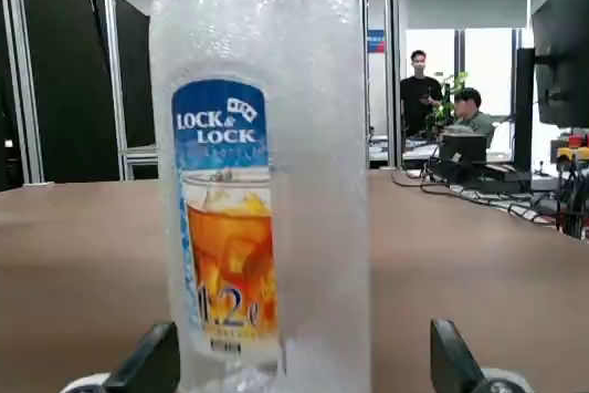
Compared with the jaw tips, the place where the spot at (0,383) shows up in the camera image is lower.
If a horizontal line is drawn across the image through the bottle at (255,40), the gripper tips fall below it.
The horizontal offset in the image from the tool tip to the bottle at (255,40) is 1.7 cm left.
